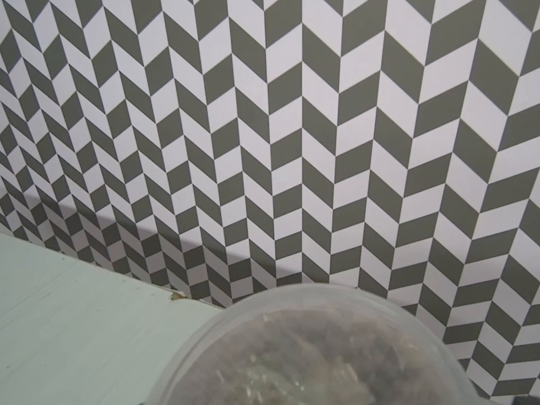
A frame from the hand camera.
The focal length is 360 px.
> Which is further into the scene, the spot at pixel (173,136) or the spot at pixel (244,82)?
The spot at pixel (173,136)
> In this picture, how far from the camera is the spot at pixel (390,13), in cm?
About 19.6 centimetres
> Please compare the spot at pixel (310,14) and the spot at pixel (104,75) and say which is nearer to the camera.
The spot at pixel (310,14)
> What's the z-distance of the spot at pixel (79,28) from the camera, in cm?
About 29.3 centimetres
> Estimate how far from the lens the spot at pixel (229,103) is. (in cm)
About 26.9 centimetres
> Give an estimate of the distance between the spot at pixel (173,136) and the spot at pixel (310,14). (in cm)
About 14.7 centimetres
